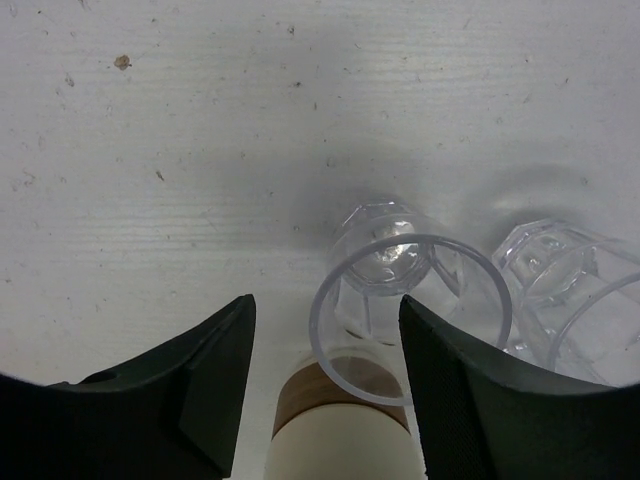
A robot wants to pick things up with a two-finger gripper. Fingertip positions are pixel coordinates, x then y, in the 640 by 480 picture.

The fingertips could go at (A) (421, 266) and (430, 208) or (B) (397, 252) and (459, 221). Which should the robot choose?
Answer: A

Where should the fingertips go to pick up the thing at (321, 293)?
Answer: [[417, 264], [424, 208]]

